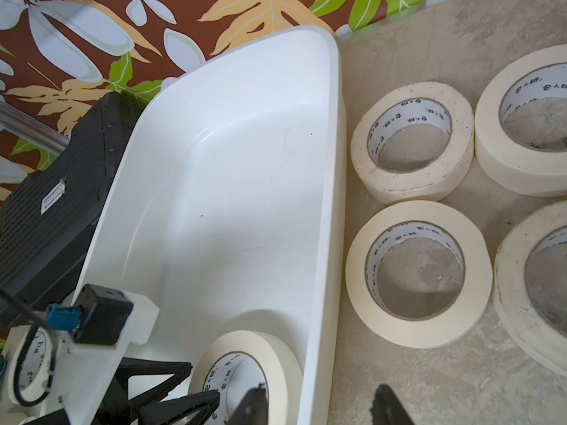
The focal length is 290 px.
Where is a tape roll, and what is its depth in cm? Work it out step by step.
Pixel: (421, 103)
Endpoints: (407, 85), (417, 199)
Apparent span = √((417 - 407)² + (199 - 85)²) = 114 px
Physical span ≈ 11.9 cm
Depth = focal length × physical span / apparent span = 290 × 11.9 / 114 = 30.3 cm
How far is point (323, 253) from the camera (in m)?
0.22
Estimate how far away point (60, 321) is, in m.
0.19
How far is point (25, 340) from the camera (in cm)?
46.9
